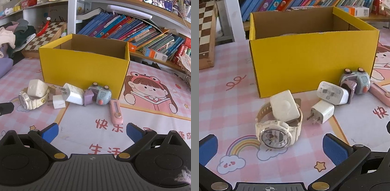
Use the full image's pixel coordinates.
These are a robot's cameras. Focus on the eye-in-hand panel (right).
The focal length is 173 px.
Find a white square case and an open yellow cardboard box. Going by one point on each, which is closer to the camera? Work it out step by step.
White square case: pixel (284, 106), depth ≈ 23.2 cm
Open yellow cardboard box: pixel (313, 60), depth ≈ 28.5 cm
Compare the depths: 23.2 < 28.5
Answer: white square case
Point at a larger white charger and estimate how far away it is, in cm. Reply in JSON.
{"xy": [332, 93], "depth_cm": 25.8}
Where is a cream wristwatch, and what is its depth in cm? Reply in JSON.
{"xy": [276, 133], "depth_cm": 22.0}
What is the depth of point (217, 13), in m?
0.56
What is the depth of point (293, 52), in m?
0.27
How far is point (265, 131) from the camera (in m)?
0.22
